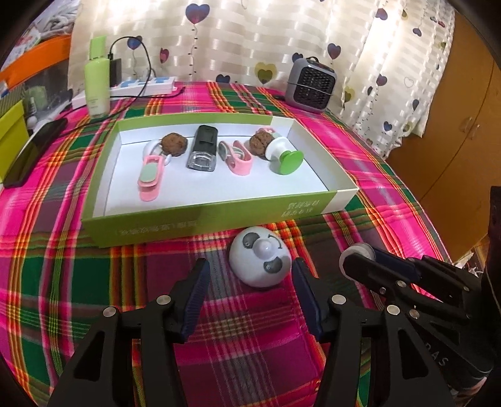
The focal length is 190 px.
Question: For a two-finger grasp, how wide is the white egg-shaped panda-face gadget @ (260, 256), in centimetres? Use a full sentence.
Answer: For the white egg-shaped panda-face gadget @ (260, 256), the width is 4.4 cm.

Question: which is deeper the green box @ (140, 219) or the grey mini heater
Use a full sentence.
Answer: As for the green box @ (140, 219) and the grey mini heater, the farther away is the grey mini heater.

